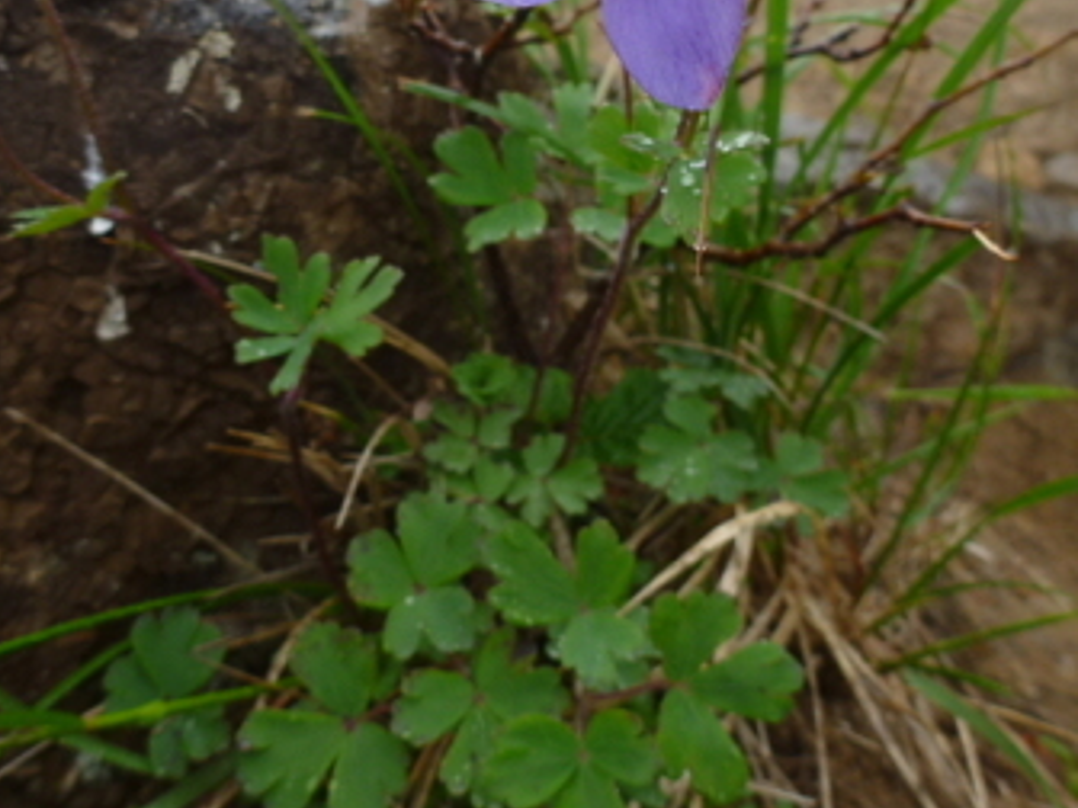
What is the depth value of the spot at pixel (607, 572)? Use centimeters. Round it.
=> 15
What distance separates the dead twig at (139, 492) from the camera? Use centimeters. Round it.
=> 16
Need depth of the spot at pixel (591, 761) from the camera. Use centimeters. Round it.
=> 14
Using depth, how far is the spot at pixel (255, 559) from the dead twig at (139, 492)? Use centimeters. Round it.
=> 2
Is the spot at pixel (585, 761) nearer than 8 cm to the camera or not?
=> nope
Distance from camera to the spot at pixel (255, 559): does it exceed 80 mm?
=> yep
